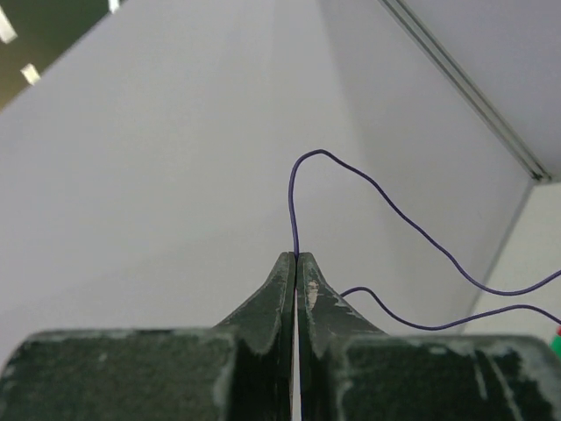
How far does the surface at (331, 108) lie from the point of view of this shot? Approximately 78.2 cm.
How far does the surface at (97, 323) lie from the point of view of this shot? Approximately 60.5 cm.
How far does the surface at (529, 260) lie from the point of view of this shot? Approximately 79.6 cm.
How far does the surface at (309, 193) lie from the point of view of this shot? Approximately 74.9 cm.
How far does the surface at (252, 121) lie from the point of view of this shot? Approximately 72.3 cm.
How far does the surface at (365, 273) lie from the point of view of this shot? Approximately 77.5 cm.
